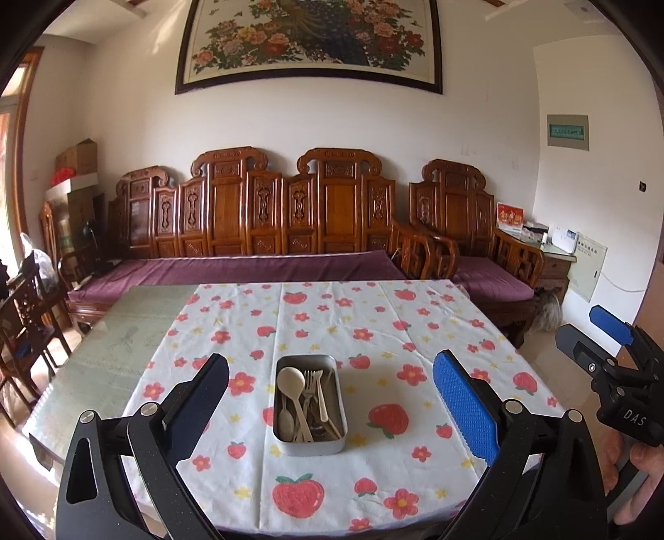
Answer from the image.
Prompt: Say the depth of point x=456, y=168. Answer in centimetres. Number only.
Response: 147.1

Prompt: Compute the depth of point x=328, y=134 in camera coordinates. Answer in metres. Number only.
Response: 1.392

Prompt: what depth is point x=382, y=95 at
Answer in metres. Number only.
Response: 1.290

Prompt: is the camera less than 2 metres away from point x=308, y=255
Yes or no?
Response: yes

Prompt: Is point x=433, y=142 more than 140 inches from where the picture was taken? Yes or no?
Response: no

